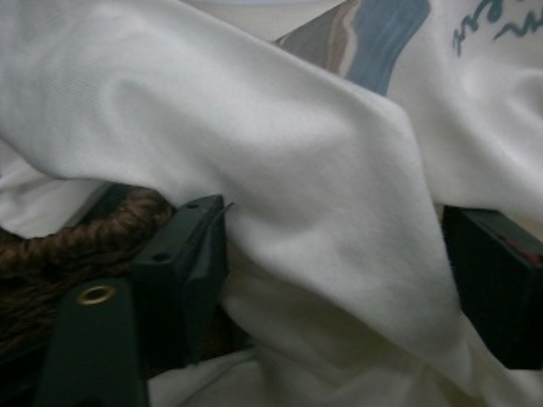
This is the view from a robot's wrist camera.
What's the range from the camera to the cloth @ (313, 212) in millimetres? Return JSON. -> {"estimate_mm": 89}
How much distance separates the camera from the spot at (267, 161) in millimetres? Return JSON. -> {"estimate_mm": 87}
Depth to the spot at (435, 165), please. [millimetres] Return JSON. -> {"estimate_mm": 88}
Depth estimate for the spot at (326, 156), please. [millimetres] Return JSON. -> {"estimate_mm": 86}
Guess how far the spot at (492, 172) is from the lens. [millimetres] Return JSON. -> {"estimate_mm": 82}
